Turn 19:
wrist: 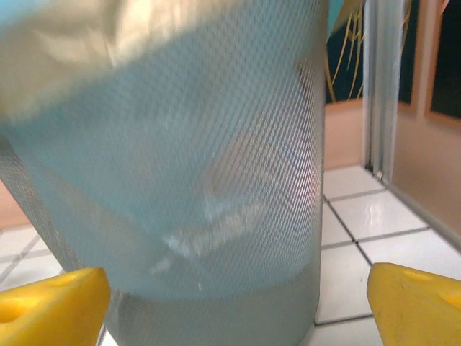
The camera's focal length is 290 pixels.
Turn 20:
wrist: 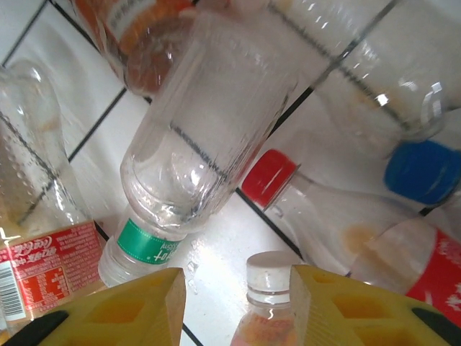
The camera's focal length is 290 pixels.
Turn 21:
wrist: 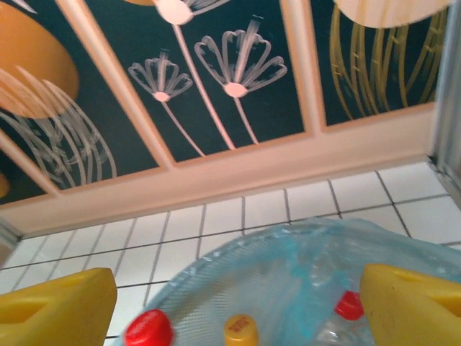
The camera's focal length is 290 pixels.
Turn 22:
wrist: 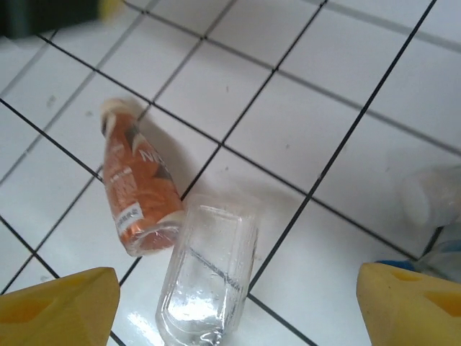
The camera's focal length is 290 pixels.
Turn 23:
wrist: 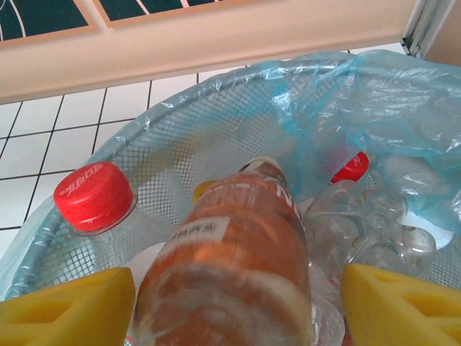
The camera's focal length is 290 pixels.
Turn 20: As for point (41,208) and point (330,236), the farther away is point (41,208).
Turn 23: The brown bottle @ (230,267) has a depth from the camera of 7.7 cm.
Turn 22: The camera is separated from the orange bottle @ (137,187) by 22.5 cm.
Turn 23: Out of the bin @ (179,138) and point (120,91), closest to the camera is the bin @ (179,138).
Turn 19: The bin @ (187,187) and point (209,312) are 9.1 cm apart.
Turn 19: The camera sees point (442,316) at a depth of 6.2 cm.
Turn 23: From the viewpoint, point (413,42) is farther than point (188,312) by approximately 48.0 cm.
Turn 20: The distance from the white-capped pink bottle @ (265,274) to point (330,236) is 5.8 cm.
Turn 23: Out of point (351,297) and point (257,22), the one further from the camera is point (257,22).
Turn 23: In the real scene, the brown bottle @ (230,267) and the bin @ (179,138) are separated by 11.8 cm, point to point.
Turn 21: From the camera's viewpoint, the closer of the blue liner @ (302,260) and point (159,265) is the blue liner @ (302,260).
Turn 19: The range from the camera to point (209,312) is 17.3 cm.
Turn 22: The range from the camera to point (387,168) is 24.8 cm.
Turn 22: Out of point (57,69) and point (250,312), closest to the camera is point (250,312).
